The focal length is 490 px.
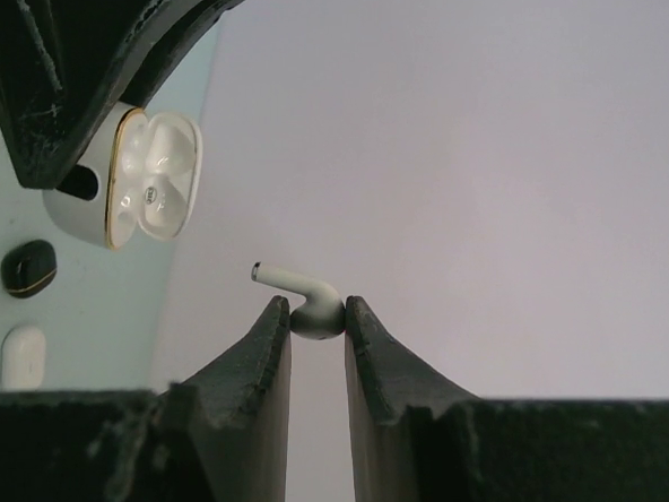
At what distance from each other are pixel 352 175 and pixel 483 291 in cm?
27.3

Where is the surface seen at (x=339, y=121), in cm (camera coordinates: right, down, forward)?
(0.8, -21.3, 79.7)

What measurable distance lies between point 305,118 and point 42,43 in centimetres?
68.6

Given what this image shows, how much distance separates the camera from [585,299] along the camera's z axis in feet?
2.468

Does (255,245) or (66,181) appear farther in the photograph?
(255,245)

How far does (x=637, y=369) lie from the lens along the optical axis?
2.426 ft

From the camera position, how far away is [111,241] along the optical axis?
0.561ft

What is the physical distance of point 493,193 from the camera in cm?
77.4

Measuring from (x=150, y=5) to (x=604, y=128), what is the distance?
822 mm

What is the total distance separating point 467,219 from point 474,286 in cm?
10.5

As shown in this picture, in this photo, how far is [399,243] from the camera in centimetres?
77.2

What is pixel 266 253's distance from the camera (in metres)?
0.778

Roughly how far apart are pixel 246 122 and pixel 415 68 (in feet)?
0.960

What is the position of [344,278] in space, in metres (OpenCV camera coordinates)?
(0.014, 0.043, 0.769)

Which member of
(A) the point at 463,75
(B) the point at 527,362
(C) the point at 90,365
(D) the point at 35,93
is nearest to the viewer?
(D) the point at 35,93

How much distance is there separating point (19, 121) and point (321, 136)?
2.199ft

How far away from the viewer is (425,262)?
767 mm

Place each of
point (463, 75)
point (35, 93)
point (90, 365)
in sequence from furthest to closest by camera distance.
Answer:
point (463, 75)
point (90, 365)
point (35, 93)

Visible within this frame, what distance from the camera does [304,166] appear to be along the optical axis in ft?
2.595

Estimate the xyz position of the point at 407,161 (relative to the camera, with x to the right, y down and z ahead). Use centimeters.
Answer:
(11.7, -14.5, 78.5)

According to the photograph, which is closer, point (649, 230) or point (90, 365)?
point (90, 365)

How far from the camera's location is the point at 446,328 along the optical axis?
2.476 ft

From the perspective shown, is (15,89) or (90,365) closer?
(15,89)
